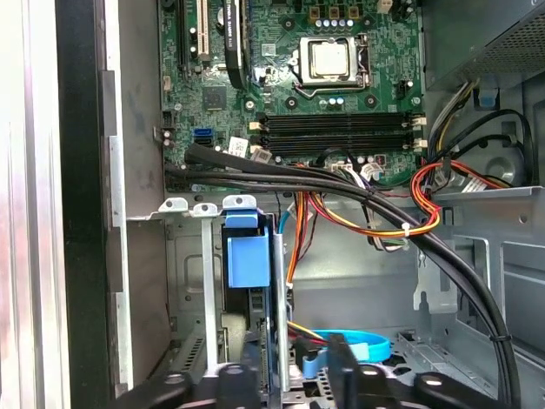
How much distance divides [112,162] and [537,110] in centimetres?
37.3

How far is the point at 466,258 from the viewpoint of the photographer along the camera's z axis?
33.6cm

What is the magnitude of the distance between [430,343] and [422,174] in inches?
6.32

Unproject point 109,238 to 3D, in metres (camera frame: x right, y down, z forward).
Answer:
(-0.079, 0.017, 0.165)

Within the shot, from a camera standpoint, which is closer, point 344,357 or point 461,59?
point 344,357

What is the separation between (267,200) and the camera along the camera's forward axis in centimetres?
29.0

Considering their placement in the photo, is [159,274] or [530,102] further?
[530,102]

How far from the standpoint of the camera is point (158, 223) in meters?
0.309

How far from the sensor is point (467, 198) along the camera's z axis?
0.839 feet

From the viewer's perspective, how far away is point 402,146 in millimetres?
322

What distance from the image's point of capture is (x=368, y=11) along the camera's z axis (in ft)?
1.080

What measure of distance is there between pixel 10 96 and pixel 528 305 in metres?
0.500

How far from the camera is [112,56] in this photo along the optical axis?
170 mm

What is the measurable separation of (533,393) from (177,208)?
234 millimetres

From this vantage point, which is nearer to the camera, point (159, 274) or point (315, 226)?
point (159, 274)

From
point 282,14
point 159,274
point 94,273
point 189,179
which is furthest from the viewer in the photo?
point 282,14

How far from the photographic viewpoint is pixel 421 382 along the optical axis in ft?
0.337

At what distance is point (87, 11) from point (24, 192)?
0.808 ft

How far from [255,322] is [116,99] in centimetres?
13.4

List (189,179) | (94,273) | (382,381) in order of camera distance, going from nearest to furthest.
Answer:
(382,381), (94,273), (189,179)

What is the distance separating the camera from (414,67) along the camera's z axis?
33.1 centimetres

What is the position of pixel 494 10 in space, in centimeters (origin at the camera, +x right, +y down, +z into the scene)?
(15.4, -13.5, 23.7)

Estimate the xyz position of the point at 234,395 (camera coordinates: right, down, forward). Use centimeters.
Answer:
(-1.1, 5.4, 9.6)
